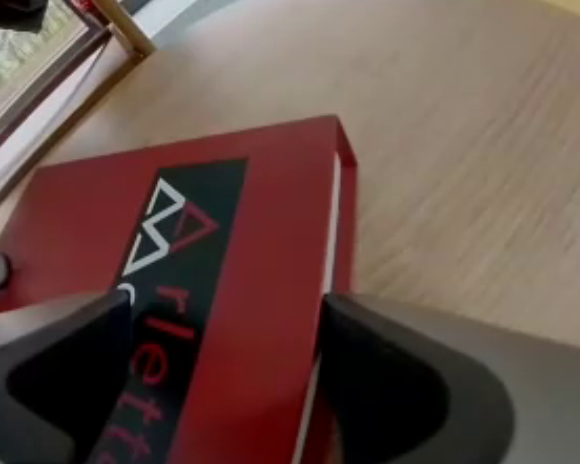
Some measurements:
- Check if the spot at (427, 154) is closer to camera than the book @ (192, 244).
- No
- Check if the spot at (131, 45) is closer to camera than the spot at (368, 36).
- No
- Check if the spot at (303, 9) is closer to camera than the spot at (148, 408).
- No
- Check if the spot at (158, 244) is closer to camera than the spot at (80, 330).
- No
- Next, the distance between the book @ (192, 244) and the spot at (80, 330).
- About 47 millimetres
